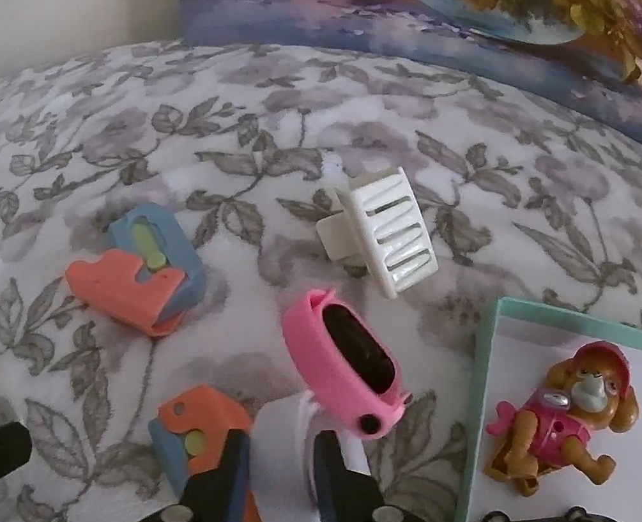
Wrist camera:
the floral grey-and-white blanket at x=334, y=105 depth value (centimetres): 28.7
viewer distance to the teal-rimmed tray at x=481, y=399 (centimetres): 13.4
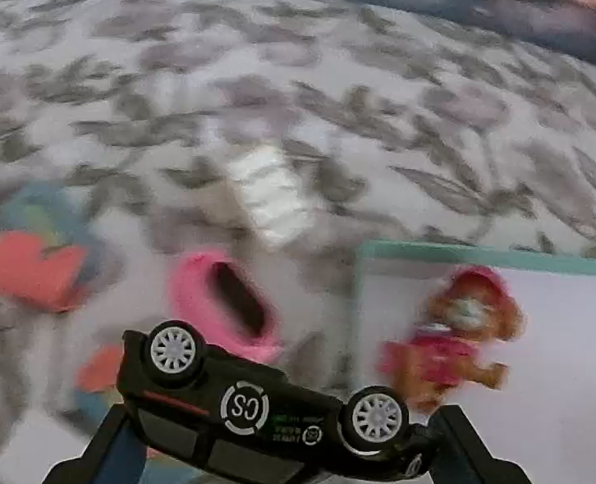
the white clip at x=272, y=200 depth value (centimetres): 24.7
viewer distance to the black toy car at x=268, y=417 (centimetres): 9.0
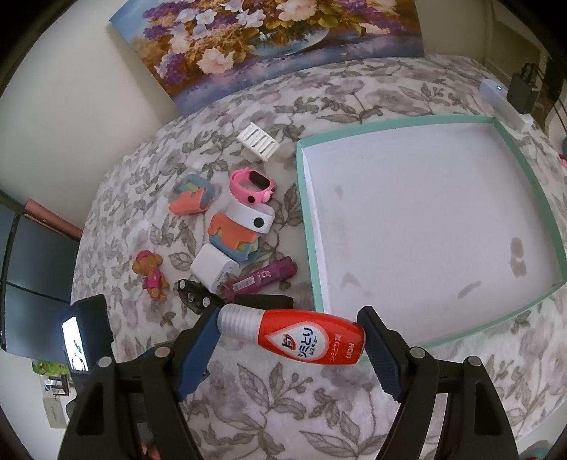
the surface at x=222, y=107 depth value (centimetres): 38.6
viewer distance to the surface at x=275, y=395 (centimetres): 18.2
